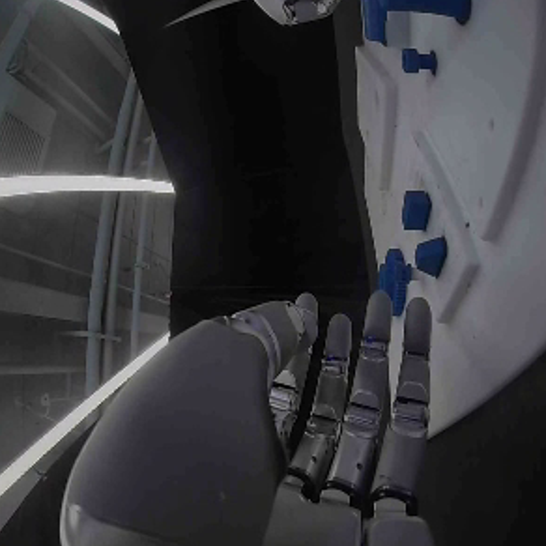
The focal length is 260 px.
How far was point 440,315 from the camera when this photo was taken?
15.2 cm

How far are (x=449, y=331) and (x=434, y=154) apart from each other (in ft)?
0.326

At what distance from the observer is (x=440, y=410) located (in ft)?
0.499

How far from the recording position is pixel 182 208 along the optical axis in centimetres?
155.4

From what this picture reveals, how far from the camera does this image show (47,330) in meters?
1.615

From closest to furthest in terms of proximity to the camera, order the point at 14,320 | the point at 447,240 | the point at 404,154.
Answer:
the point at 447,240, the point at 404,154, the point at 14,320

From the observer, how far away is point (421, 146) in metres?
0.175

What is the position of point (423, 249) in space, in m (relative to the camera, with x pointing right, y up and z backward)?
(0.095, 0.015, -0.148)

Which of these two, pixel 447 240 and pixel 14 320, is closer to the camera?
pixel 447 240

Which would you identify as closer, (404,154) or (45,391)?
(404,154)

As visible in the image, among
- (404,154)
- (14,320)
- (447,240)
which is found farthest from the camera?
(14,320)

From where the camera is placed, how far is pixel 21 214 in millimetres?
1479

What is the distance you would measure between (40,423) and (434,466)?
276.5 cm

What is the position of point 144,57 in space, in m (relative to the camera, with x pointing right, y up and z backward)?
(-0.614, 0.957, -1.084)

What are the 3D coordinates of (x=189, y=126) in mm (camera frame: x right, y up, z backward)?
(-440, 684, -1322)

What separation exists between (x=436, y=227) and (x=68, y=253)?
262.3 centimetres

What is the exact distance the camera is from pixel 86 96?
6.934 ft

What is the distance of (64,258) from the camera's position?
1.833 meters

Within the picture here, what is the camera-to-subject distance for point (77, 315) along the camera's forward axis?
1.772 m

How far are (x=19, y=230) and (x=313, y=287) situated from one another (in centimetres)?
235.8

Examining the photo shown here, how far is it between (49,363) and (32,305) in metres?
0.485

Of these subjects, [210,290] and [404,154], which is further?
[210,290]

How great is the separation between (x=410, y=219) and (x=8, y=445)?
2.921m
